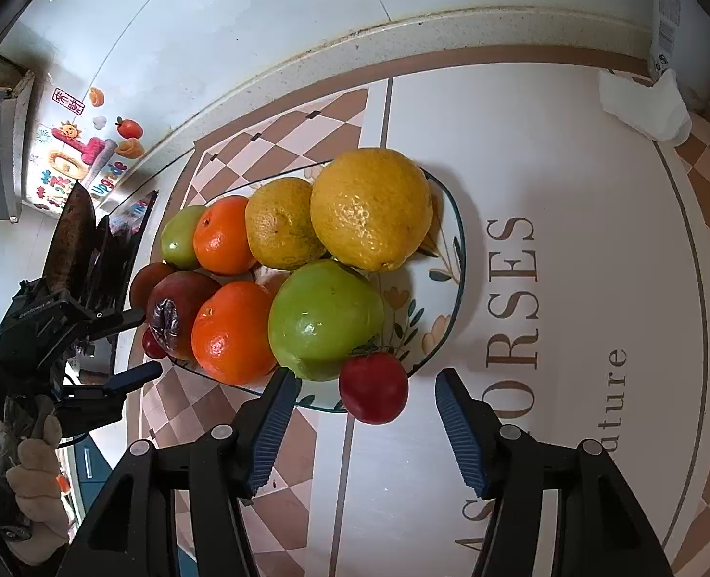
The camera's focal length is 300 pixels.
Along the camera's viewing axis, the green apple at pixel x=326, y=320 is 4.9 inches out.
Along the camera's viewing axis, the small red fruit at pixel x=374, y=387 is 4.2 inches out.
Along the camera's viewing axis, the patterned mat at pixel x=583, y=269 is 5.0 inches out.
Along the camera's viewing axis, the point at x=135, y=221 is 16.6 inches out.
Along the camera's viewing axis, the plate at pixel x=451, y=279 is 5.3 inches out.
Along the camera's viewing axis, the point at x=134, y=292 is 7.8 inches out.
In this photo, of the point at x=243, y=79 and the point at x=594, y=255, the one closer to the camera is the point at x=594, y=255.
